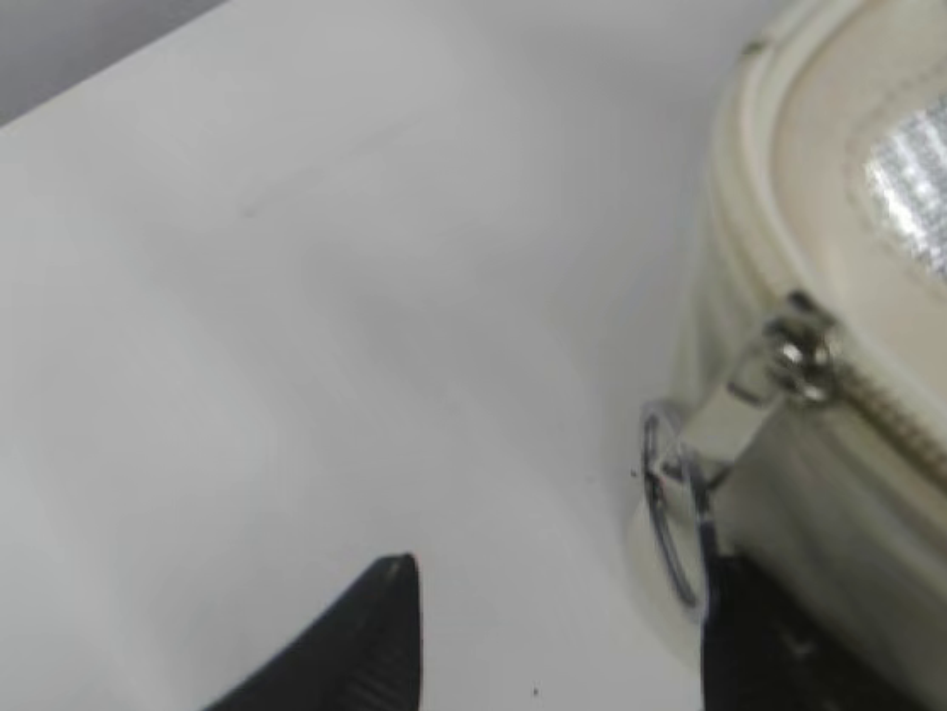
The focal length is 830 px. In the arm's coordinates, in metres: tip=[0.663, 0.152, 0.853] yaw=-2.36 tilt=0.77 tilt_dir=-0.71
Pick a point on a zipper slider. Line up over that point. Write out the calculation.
Zipper slider: pixel (799, 358)
Going straight down, the gripper lands at: (580, 670)
Gap right in the picture ≈ 0.025 m
Gap up in the picture ≈ 0.020 m
Picture right, in the arm's axes = (cos(yaw), sin(yaw)) = (cos(-2.36), sin(-2.36)) = (-0.710, -0.704)
Picture up, in the arm's axes = (-sin(yaw), cos(yaw)) = (0.704, -0.710)
Move = gap right × picture right + gap up × picture up = 0.025 × (-0.710, -0.704) + 0.020 × (0.704, -0.710) = (-0.004, -0.032) m
New position = tip + move = (0.663, 0.152) + (-0.004, -0.032) = (0.659, 0.120) m
Distance to move = √((-0.004)² + (-0.032)²) = 0.032 m
Lined up before the move (within 0.02 m)? 0.032 ≥ 0.02, so no
